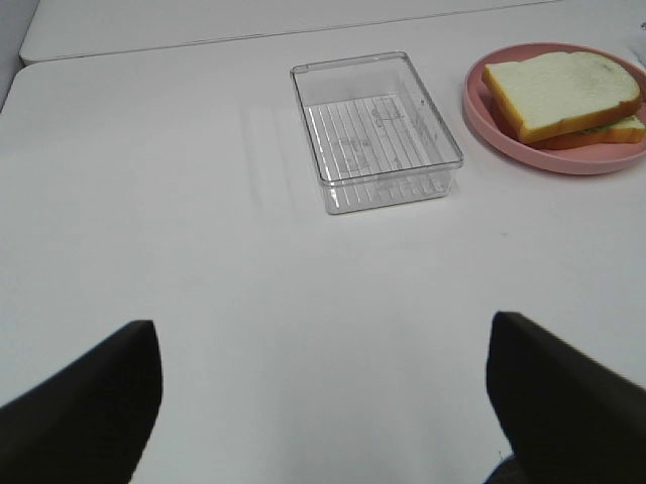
Along the camera's viewing axis, the tray located at (x=374, y=131) is 554 mm out.
For the sandwich located at (x=560, y=97) versus pixel (x=225, y=469), the deeper object is the sandwich located at (x=560, y=97).
From where the picture was taken, pixel (x=497, y=36) is about 674 mm away.
